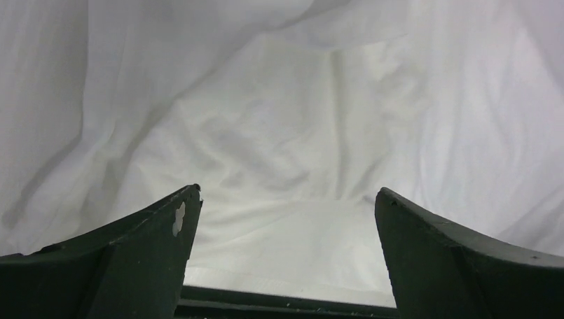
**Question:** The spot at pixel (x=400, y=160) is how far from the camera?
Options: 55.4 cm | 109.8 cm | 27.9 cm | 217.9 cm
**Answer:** 27.9 cm

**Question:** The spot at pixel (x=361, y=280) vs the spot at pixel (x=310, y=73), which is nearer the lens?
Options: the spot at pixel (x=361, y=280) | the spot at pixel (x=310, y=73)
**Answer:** the spot at pixel (x=310, y=73)

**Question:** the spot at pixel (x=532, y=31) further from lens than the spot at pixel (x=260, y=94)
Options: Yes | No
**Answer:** Yes

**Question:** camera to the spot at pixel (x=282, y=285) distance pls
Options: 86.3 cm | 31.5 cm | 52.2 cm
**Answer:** 31.5 cm

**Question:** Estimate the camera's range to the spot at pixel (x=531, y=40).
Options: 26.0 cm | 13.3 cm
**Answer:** 26.0 cm

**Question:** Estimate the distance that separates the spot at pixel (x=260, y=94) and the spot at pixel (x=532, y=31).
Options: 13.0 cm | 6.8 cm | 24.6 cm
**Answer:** 24.6 cm

